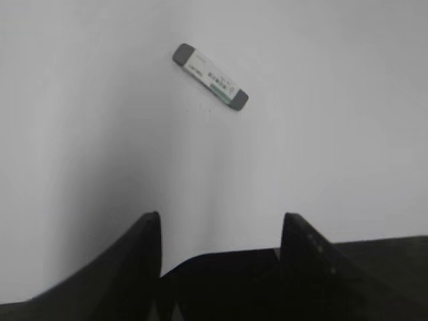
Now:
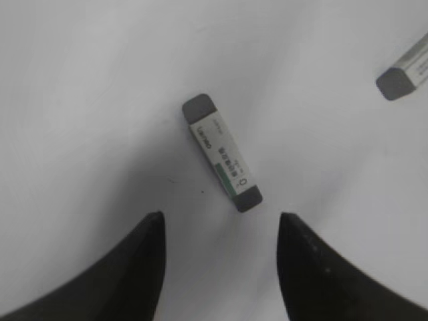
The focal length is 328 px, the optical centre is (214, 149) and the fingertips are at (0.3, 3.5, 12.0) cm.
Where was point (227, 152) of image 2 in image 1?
[214, 74]
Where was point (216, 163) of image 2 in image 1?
[210, 84]
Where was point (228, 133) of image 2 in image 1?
[209, 61]
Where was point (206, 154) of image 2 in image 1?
[201, 81]
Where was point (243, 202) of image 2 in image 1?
[237, 103]
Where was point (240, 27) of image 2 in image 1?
out of view
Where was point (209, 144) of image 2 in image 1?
[200, 72]
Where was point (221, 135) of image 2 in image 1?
[205, 64]
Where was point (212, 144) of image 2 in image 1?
[203, 72]
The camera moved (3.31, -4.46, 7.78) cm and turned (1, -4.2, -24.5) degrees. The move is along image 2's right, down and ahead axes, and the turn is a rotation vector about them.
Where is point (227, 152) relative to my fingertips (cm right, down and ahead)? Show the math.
In image 1: (214, 74)
Lens distortion: small
With the camera's turn undone = (214, 74) rotated by (-1, 4.2, 24.5) degrees = (267, 91)
Parallax in y = 91 - 152 = -61 px
Pixels from centre = 91 - 149 = -58 px
Depth = (focal length × move down - pixels from centre × move ahead) / parallax = (328 × (-4.46) - (-58) × 7.78) / (-61) = (-1462.88 - (-451.24)) / (-61) = -1011.64 / (-61) = 16.6 cm
Right of the camera = (x - centre x) × depth / focal length = (227 - 214) × 16.6 / 328 = 0.7 cm
Down from the camera = (y - centre y) × depth / focal length = (152 - 149) × 16.6 / 328 = 0.2 cm
From the fingertips = (right, down, depth) - fingertips = (0.7, 0.2, 16.6) - (0.3, 3.5, 12.0) = (0.4, -3.3, 4.6) cm
Between the fingers? no
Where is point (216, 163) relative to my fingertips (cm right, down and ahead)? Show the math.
In image 1: (210, 84)
Lens distortion: small
With the camera's turn undone = (210, 84) rotated by (-1, 4.2, 24.5) degrees = (260, 99)
Parallax in y = 99 - 163 = -64 px
Pixels from centre = 99 - 149 = -50 px
Depth = (focal length × move down - pixels from centre × move ahead) / parallax = (328 × (-4.46) - (-50) × 7.78) / (-64) = (-1462.88 - (-389)) / (-64) = -1073.88 / (-64) = 16.8 cm
Right of the camera = (x - centre x) × depth / focal length = (216 - 214) × 16.8 / 328 = 0.1 cm
Down from the camera = (y - centre y) × depth / focal length = (163 - 149) × 16.8 / 328 = 0.7 cm
From the fingertips = (right, down, depth) - fingertips = (0.1, 0.7, 16.8) - (0.3, 3.5, 12.0) = (-0.2, -2.8, 4.8) cm
Between the fingers? no
